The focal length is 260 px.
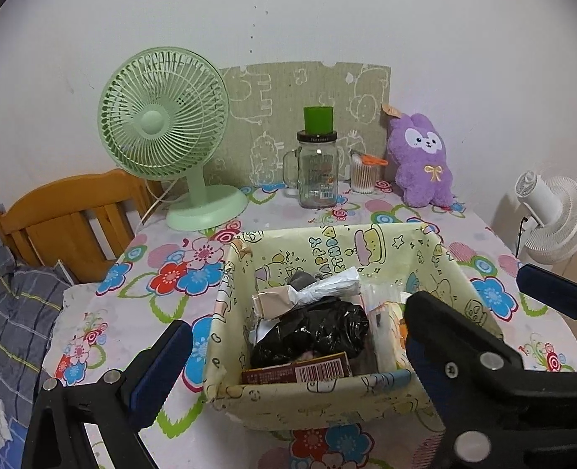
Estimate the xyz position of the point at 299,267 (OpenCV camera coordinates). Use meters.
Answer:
(0.011, 0.033, 0.253)

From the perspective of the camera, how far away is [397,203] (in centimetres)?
48.9

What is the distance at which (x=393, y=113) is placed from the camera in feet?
1.619

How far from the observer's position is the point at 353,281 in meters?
0.198

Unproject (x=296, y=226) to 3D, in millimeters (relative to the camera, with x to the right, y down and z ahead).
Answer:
(14, -13, 437)

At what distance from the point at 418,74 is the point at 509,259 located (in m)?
0.447

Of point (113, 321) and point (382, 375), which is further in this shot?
point (113, 321)

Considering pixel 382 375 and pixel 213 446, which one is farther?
pixel 213 446

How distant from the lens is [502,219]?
668mm

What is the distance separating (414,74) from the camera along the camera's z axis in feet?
1.509

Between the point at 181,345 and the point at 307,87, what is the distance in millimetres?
544

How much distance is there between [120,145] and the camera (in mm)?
324

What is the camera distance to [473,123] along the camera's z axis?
1.674ft

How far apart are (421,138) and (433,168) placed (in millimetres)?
72

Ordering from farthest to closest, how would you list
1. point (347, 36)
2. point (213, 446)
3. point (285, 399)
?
point (347, 36) → point (213, 446) → point (285, 399)

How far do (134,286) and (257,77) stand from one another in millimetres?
466

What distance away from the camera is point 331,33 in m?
0.418

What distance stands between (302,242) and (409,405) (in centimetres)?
17.3

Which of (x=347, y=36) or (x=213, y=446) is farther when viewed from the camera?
(x=347, y=36)

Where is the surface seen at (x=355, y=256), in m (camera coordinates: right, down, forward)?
(0.067, 0.021, 0.250)

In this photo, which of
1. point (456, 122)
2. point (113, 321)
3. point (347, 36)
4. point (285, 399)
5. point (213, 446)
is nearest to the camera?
point (285, 399)

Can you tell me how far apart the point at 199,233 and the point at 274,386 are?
36.7 cm

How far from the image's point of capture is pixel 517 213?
25.85 inches
